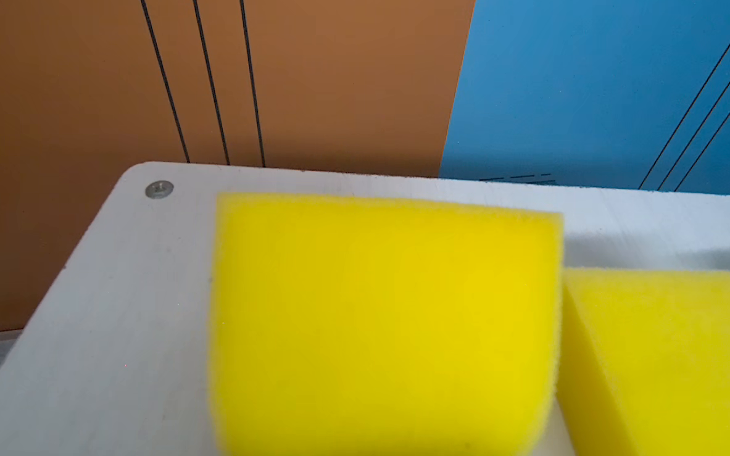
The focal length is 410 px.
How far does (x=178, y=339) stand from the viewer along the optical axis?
0.484 ft

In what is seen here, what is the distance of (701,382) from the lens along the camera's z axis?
0.113 metres

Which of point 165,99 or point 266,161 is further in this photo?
point 266,161

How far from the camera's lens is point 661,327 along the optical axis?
0.408 feet

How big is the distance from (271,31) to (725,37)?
49.0 cm

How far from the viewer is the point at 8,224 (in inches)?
17.34

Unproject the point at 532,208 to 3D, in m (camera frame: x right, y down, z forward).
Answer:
(0.083, -0.009, 0.200)

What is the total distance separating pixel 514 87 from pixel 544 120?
0.217ft

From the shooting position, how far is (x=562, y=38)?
408 millimetres

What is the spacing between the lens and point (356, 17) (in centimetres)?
35.8

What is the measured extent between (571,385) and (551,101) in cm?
40.1

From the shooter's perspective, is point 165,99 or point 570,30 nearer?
point 165,99

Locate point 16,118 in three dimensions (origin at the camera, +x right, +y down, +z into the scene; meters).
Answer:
(-0.299, -0.088, 0.368)

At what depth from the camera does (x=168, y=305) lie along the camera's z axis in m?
0.156

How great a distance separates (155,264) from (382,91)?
0.979 feet

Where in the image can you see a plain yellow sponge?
(383,332)

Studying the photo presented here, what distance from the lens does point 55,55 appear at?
339 mm

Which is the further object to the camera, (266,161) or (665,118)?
(665,118)
